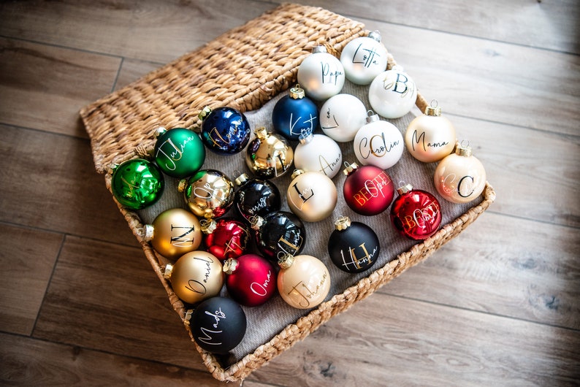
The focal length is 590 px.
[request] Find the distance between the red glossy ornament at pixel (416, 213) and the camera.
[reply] Maybe 70.4 centimeters.
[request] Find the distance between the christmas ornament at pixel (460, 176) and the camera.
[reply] Maybe 71.0 centimeters.
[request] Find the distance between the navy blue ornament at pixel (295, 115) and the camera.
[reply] Maybe 74.0 centimeters.
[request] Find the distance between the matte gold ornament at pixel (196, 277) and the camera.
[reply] Maybe 69.5 centimeters.
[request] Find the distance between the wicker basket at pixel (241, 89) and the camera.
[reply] Maybe 78.0 centimeters.
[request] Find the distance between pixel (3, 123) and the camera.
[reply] Maybe 98.0 centimeters.
